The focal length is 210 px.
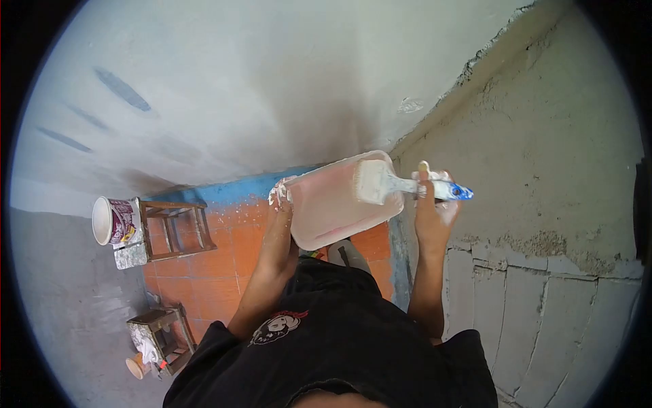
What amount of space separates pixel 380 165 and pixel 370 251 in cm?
110.9

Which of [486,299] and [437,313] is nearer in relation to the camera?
[437,313]

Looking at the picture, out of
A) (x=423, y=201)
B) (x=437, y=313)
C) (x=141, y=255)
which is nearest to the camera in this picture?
(x=423, y=201)

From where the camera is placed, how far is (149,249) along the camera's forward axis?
2.175ft

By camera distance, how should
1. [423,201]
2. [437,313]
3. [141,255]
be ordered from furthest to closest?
[141,255], [437,313], [423,201]

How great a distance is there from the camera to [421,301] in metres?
0.312

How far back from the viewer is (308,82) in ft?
1.736

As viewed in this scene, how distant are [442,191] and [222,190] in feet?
4.713

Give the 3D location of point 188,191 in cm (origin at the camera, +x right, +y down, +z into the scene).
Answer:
(-108.3, -15.1, 131.6)

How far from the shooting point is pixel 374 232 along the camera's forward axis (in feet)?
4.401

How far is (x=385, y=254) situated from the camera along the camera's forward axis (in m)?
1.381

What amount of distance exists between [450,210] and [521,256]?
538 millimetres

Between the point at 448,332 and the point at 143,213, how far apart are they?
66.21 inches

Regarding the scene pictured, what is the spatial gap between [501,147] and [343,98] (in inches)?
21.90

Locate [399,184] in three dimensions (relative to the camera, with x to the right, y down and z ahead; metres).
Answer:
(0.097, -0.038, 0.282)

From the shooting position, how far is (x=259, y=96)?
0.532m

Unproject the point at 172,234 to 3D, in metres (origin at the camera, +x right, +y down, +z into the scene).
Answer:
(-1.184, 0.166, 1.225)

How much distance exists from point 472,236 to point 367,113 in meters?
0.657

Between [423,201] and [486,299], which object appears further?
[486,299]

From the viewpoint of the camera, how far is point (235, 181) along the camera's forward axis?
1.350m

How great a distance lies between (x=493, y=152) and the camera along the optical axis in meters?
0.538

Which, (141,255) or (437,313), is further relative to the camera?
(141,255)

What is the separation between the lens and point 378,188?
0.297 metres
